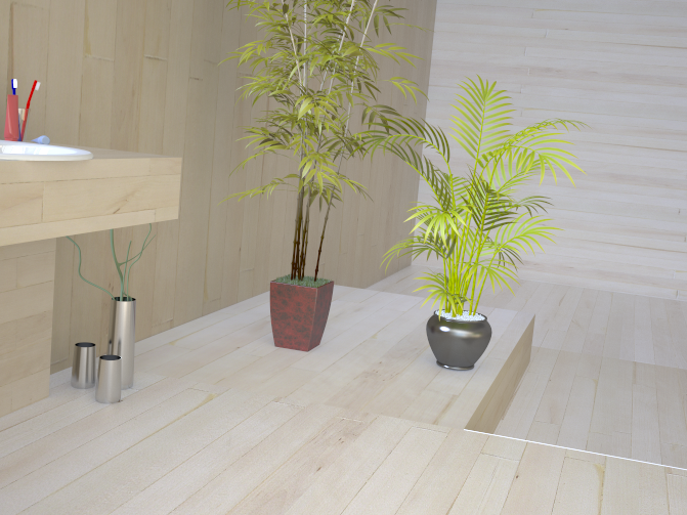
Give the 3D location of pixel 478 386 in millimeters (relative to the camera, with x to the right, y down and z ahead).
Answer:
(498, 474, 3325)

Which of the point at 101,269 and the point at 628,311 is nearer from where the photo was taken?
the point at 101,269

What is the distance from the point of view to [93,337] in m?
3.27

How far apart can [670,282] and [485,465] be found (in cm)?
519

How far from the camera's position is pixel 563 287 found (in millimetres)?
7368

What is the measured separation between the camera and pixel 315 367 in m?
3.41

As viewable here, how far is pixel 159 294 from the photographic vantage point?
368cm

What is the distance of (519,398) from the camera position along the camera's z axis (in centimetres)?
413

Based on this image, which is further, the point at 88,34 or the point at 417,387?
the point at 417,387

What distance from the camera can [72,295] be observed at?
311 cm

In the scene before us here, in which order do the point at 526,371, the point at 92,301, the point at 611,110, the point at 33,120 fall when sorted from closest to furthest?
the point at 33,120 < the point at 92,301 < the point at 526,371 < the point at 611,110

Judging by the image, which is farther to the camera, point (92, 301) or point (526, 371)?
point (526, 371)

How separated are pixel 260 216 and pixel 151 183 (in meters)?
2.11

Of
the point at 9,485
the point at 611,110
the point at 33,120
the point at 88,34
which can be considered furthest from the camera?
the point at 611,110

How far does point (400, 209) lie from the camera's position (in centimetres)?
727

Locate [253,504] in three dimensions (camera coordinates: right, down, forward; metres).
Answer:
(-0.21, 0.59, 2.18)

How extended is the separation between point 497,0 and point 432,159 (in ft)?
4.62

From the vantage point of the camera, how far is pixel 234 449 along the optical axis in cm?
251

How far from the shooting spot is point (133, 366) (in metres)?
2.98

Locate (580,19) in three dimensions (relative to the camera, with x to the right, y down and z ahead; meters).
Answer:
(1.91, -1.91, 7.19)

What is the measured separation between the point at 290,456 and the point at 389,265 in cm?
471

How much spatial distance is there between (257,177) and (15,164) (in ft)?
8.39

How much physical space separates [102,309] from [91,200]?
1178mm
